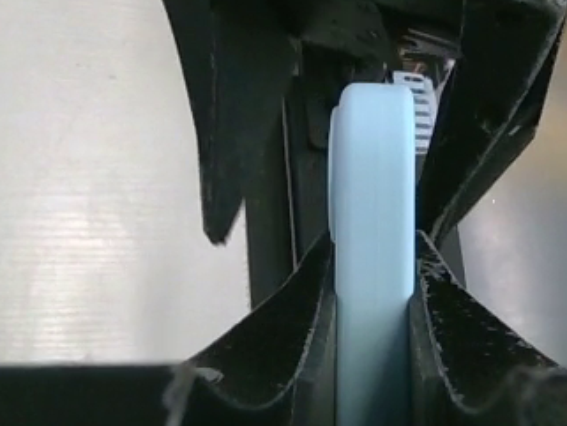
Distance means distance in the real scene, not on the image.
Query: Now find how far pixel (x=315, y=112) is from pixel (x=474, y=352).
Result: 455 mm.
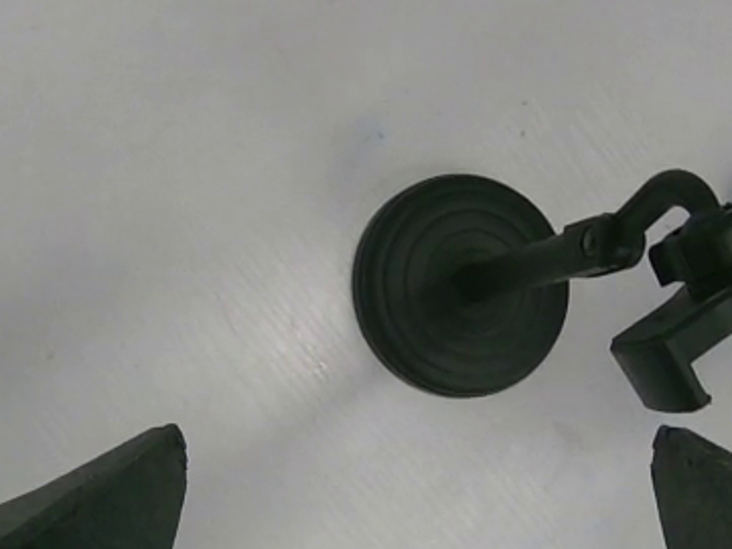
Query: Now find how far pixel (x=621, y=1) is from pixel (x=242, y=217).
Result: 245 mm.
